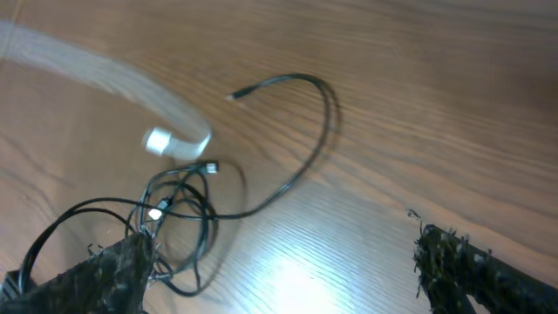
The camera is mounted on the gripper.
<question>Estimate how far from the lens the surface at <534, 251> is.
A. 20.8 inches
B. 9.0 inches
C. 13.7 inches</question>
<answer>B.</answer>
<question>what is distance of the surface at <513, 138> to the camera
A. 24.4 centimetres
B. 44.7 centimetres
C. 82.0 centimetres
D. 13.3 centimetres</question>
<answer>A.</answer>
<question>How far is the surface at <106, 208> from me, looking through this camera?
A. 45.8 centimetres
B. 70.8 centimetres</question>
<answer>A.</answer>
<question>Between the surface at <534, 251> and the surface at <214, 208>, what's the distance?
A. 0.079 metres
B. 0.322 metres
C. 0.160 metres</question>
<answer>B.</answer>
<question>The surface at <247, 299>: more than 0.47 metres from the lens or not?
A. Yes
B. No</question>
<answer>B.</answer>
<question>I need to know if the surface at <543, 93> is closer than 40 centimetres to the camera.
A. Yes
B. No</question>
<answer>A.</answer>
